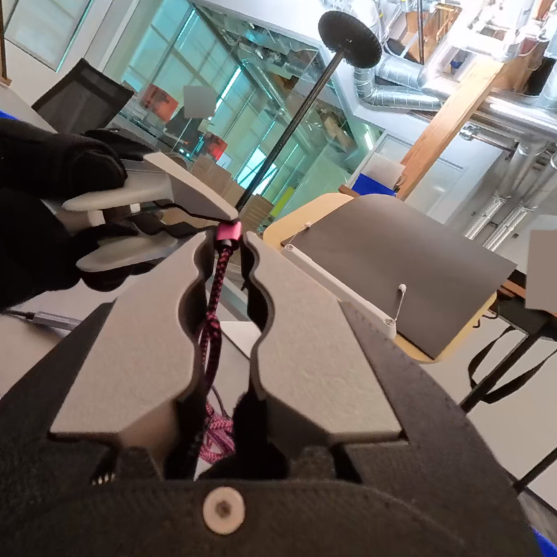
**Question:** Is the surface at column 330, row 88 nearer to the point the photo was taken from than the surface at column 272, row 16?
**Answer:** No.

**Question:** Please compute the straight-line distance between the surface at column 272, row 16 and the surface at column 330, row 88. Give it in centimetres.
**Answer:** 116

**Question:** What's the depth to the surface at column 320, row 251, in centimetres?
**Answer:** 61

